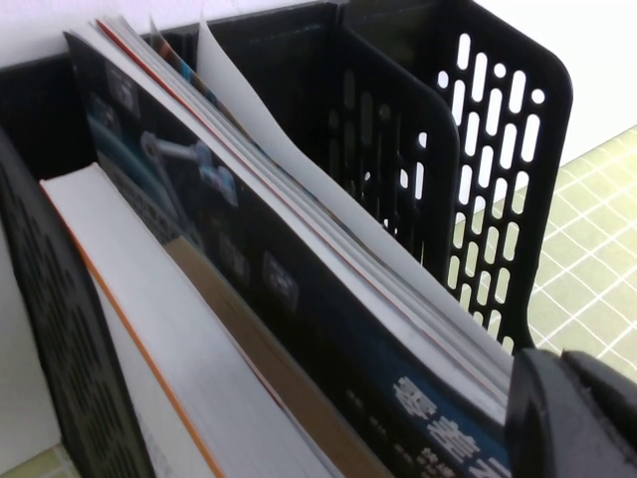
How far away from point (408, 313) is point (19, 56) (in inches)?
6.63

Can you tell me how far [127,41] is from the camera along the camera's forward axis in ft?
0.673

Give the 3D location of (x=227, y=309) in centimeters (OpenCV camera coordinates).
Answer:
(-3.1, 2.2, 20.3)

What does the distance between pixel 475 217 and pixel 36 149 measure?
0.783 ft

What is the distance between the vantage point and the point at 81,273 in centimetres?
17.5

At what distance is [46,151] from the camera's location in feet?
0.792

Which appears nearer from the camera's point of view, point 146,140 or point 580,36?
point 146,140

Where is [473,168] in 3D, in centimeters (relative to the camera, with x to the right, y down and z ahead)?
(8.8, -4.3, 34.7)

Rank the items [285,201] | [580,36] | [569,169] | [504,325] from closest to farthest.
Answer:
[285,201] → [504,325] → [580,36] → [569,169]

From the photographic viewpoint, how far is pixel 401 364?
0.478 feet

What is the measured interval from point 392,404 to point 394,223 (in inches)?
6.36

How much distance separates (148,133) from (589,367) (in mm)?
152

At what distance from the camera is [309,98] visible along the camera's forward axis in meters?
0.305

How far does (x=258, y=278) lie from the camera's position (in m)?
0.186

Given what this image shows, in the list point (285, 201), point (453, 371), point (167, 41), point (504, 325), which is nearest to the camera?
point (453, 371)

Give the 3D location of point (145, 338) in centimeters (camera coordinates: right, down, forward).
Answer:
(-4.4, 2.4, 15.4)

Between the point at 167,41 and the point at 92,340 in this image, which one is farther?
the point at 167,41

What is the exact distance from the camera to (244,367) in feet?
0.504

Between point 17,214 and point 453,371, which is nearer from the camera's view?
point 453,371

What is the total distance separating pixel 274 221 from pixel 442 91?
0.695 feet

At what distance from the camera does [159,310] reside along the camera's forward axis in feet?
0.528

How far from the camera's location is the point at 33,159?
0.788 feet

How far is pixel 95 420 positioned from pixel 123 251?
13.8cm
